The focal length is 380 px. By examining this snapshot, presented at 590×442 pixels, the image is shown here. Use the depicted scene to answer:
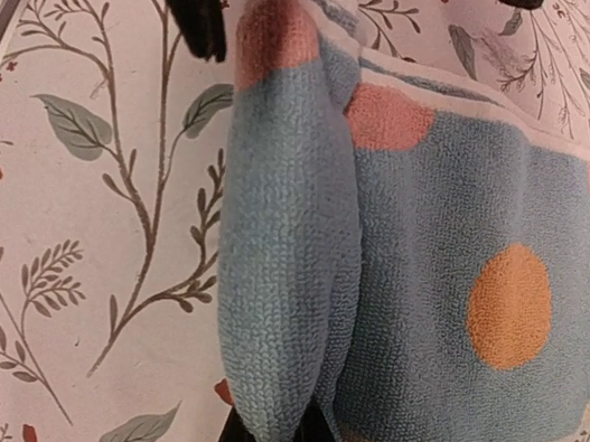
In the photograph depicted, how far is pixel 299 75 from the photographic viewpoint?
8.7 centimetres

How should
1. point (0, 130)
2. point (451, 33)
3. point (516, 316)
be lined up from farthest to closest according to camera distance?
1. point (451, 33)
2. point (516, 316)
3. point (0, 130)

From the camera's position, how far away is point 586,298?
13.3 centimetres

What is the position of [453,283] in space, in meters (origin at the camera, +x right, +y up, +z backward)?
(0.052, -0.021, -0.117)

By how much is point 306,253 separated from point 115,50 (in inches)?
3.69

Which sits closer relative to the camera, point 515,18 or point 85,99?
point 85,99

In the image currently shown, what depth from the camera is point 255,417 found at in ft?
0.241

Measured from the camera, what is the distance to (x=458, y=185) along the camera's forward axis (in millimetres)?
122

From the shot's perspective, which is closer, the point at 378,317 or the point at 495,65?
the point at 378,317

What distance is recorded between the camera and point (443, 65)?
0.460 feet

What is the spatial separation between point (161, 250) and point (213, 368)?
0.127 feet

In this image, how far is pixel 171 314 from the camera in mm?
106

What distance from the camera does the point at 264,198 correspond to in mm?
81

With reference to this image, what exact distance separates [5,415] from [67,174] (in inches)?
3.29

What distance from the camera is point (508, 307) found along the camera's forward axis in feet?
0.395

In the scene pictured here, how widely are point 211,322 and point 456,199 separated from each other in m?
0.088

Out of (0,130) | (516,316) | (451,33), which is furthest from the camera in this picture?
(451,33)

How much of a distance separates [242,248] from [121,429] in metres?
0.073

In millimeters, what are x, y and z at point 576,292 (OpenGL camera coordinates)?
(121, -31, -132)

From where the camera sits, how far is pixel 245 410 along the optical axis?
75 millimetres

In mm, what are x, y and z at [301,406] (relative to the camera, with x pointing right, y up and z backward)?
(2, -41, -77)

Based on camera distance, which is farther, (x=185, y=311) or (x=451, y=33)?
(x=451, y=33)

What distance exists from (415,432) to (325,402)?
0.112 feet
